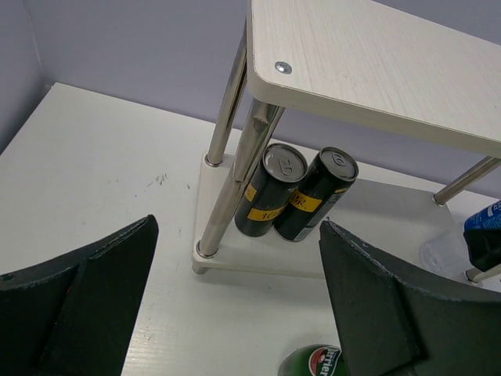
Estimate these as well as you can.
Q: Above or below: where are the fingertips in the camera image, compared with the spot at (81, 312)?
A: Above.
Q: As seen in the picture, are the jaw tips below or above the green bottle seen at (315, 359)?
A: Above.
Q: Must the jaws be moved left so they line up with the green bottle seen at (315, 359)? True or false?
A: False.
